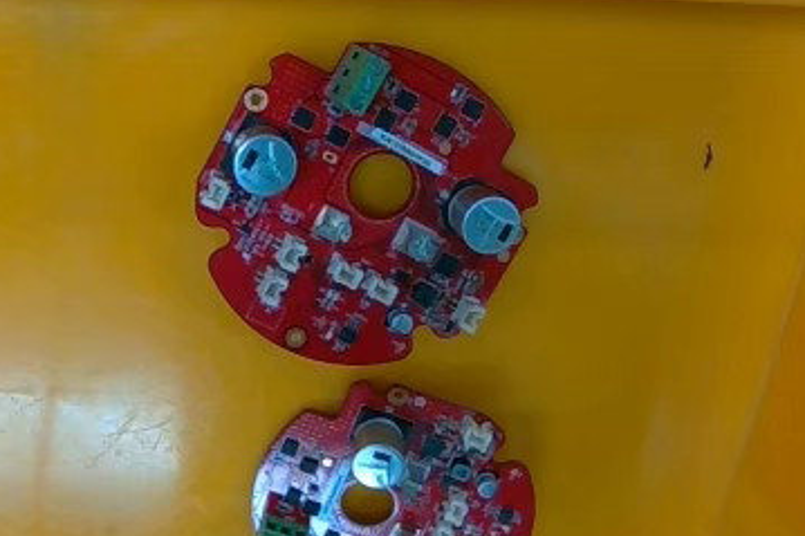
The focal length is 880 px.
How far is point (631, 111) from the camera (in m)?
0.25
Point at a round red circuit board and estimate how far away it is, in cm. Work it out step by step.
Position in the image: (297, 254)
Edges: (288, 349), (435, 61)
Apparent size = √((435 − 288)² + (349 − 61)²) = 323 px
Physical size ≈ 9.1 cm
Depth = focal length × physical size ÷ apparent size = 880 × 9.1 ÷ 323 = 24.8 cm
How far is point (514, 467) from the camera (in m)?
0.28
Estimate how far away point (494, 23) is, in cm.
23.6
